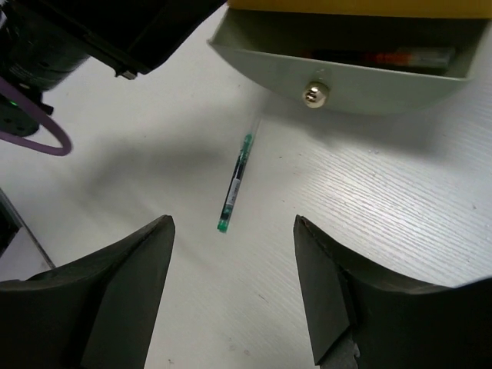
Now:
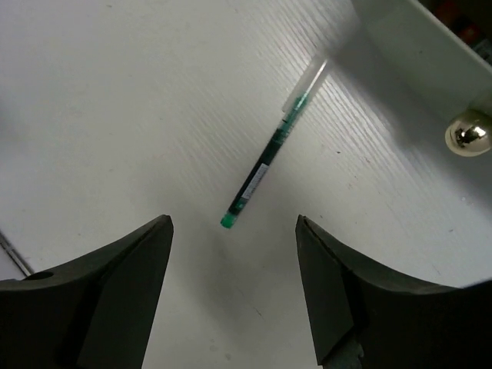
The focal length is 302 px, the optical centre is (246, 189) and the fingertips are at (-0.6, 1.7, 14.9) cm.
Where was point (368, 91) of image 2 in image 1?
[285, 118]
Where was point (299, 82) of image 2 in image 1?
[244, 128]
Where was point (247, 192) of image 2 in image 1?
[229, 200]
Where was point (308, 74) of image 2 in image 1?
[249, 124]
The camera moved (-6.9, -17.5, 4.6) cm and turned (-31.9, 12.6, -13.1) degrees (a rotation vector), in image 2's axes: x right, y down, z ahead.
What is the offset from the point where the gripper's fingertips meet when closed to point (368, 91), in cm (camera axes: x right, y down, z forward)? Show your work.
Match in image 1: (285, 118)
Lens distortion: small
Without the rotation = (285, 118) rotated by (31.9, -12.6, 13.1) degrees = (264, -102)
Shift in y = -102 − 91 = -193 px
Pixels from centre = -102 − 189 = -291 px
Depth = (focal length × move down − pixels from centre × move ahead) / shift = (302 × (-17.5) − (-291) × 4.6) / (-193) = (-5285 − (-1338.6)) / (-193) = -3946.4 / (-193) = 20.4 cm
Right of the camera = (x − centre x) × depth / focal length = (368 − 246) × 20.4 / 302 = 8.2 cm
Down from the camera = (y − centre y) × depth / focal length = (91 − 189) × 20.4 / 302 = -6.6 cm
From the fingertips = (right, down, depth) − fingertips = (8.2, -6.6, 20.4) − (-0.6, 1.7, 14.9) = (8.8, -8.3, 5.5) cm
Would the fingertips close on that exact spot? no
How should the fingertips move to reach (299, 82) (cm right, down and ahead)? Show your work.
Match in image 1: (244, 128)
Lens distortion: small
Without the rotation = (244, 128) rotated by (31.9, -12.6, 13.1) degrees = (206, -107)
Shift in y = -107 − 82 = -189 px
Pixels from centre = -107 − 189 = -296 px
Depth = (focal length × move down − pixels from centre × move ahead) / shift = (302 × (-17.5) − (-296) × 4.6) / (-189) = (-5285 − (-1361.6)) / (-189) = -3923.4 / (-189) = 20.8 cm
Right of the camera = (x − centre x) × depth / focal length = (299 − 246) × 20.8 / 302 = 3.7 cm
Down from the camera = (y − centre y) × depth / focal length = (82 − 189) × 20.8 / 302 = -7.4 cm
From the fingertips = (right, down, depth) − fingertips = (3.7, -7.4, 20.8) − (-0.6, 1.7, 14.9) = (4.3, -9.1, 5.9) cm
Would the fingertips close on that exact spot? no
